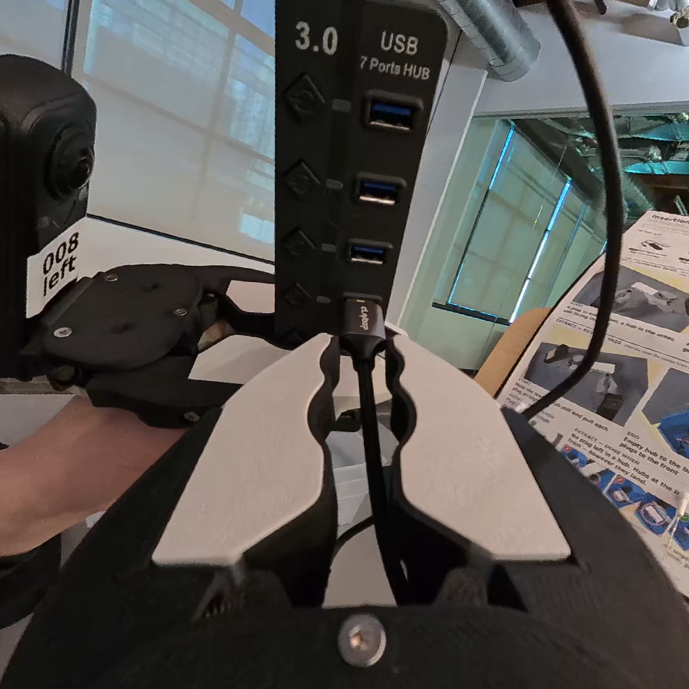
distance pixel column 91, row 421 and pixel column 655, row 215
Report lengths in cm. Answer in a sentence.
=> Between pixel column 91, row 421 and pixel column 655, row 215, the distance is 69 centimeters.
Any idea how far pixel column 326, row 148 is from pixel column 208, row 46? Report lengths in cm. Answer in a sentence.
=> The actual distance between pixel column 326, row 148 and pixel column 208, row 46 is close to 306 centimeters.
how far apart pixel column 82, row 505 and pixel column 160, row 552
Report lengths in cm. Answer in a sentence.
=> Going straight from pixel column 82, row 505 to pixel column 160, row 552 covers 15 centimeters.
Report the depth value at pixel column 326, row 148. Report lengths in cm. Answer in a sentence.
=> Along the camera's viewing axis, pixel column 326, row 148 is 12 centimeters out.
what depth is pixel column 208, row 46 at
Report lengths in cm. Answer in a sentence.
=> Pixel column 208, row 46 is at a depth of 253 centimeters.
Which is farther out, pixel column 655, row 215 or pixel column 518, row 453? Answer in a sentence.
=> Given pixel column 655, row 215 and pixel column 518, row 453, the farther one from the lens is pixel column 655, row 215.
depth of pixel column 82, row 505
Report lengths in cm. Answer in a sentence.
=> Along the camera's viewing axis, pixel column 82, row 505 is 18 centimeters out.
